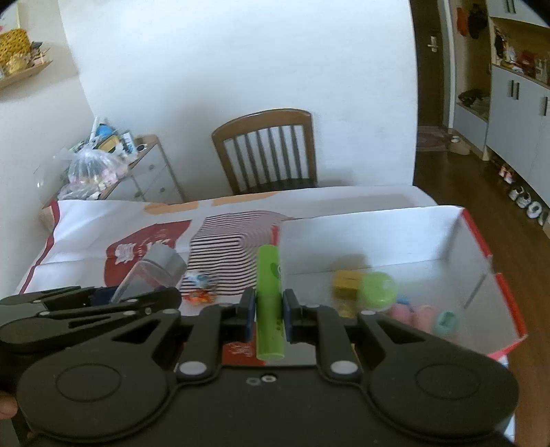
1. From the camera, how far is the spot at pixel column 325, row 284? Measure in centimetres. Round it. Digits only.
38
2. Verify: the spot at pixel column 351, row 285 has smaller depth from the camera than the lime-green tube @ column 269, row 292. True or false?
false
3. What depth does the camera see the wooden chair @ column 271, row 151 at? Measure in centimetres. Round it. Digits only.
118
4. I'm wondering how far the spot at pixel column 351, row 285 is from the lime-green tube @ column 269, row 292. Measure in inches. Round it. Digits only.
9
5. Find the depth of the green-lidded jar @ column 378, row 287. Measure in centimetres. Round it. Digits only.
27
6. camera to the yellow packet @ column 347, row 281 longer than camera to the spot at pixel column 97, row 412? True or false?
true
